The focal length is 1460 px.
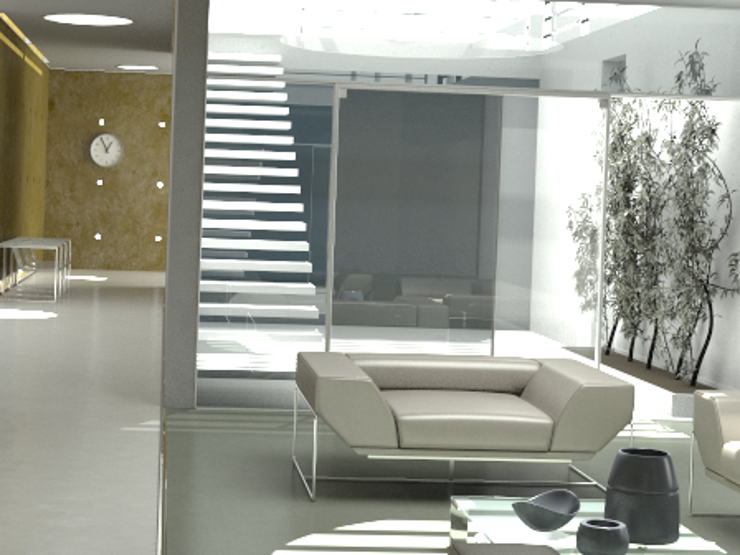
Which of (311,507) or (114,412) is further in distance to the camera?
(114,412)

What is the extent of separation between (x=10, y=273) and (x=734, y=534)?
1365 centimetres

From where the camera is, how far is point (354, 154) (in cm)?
933

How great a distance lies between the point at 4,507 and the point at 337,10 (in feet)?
14.1

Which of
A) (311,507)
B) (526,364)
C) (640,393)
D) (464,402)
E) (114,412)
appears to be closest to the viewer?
(311,507)

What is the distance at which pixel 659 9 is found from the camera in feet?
31.5

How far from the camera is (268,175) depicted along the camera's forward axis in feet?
30.5

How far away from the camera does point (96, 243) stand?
78.8ft

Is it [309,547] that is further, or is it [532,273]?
[532,273]

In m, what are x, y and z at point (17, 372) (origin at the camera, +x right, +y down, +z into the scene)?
(-2.60, 0.70, 10.67)

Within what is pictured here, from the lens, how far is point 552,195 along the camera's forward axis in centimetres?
952

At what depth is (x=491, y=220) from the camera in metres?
9.48

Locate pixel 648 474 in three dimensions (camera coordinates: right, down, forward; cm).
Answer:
(97, 69, 526)

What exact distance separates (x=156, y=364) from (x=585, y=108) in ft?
13.4

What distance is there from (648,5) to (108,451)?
4.57 m

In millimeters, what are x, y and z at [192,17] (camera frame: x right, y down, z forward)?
(-1123, -1647, 9169)

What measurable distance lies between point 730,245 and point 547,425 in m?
4.09

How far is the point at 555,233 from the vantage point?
954 centimetres

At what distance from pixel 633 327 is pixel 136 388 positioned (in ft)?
12.8

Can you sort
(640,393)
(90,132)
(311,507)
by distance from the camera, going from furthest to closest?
(90,132), (640,393), (311,507)

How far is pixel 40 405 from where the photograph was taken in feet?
30.0

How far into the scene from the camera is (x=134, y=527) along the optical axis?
600cm

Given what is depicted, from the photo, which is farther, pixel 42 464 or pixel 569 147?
pixel 569 147
